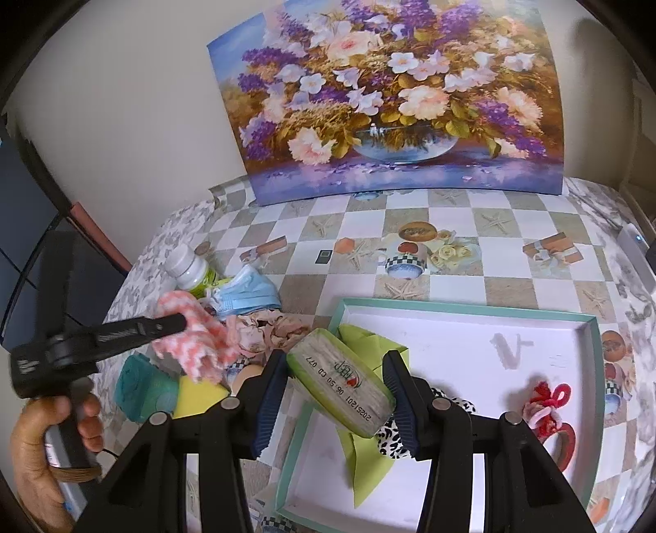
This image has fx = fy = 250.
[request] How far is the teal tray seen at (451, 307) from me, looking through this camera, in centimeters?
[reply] 23 cm, roughly.
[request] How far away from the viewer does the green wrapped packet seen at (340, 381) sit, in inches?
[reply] Roughly 4 in from the viewpoint.
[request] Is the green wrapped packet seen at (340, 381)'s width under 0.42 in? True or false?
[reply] False.
